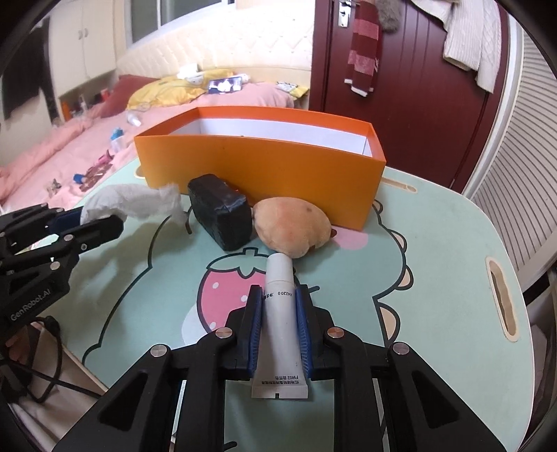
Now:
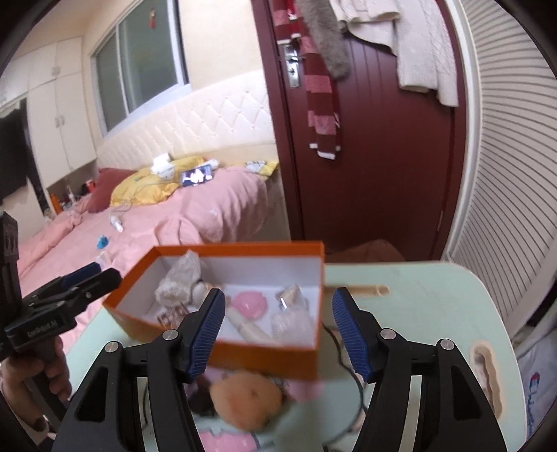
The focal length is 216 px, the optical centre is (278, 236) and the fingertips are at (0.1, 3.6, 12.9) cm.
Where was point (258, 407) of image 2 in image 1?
[311, 223]
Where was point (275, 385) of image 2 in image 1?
[324, 216]
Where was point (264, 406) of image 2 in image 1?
[316, 225]
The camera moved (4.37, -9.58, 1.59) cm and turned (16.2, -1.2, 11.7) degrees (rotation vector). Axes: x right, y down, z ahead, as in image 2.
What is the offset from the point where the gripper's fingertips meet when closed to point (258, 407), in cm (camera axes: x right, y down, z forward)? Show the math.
Same point in image 1: (311, 223)
Lens distortion: too large to triangulate
Depth by eye ≈ 12.1 cm
Right of the camera ≈ -1.4 cm
Down from the camera ≈ 12.6 cm
Offset = (right, down, depth) - fingertips = (-1.4, 12.6, 12.1) - (0.1, 3.6, 12.9) = (-1.5, 9.0, -0.8) cm
Between the fingers? no
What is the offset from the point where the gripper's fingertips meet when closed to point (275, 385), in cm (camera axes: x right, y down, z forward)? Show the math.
Same point in image 1: (324, 216)
Lens distortion: too large to triangulate
Depth by eye ≈ 14.4 cm
Right of the camera ≈ -0.2 cm
Down from the camera ≈ 12.1 cm
Offset = (right, down, depth) - fingertips = (-0.2, 12.1, 14.4) - (0.1, 3.6, 12.9) = (-0.3, 8.5, 1.5) cm
Between the fingers? no
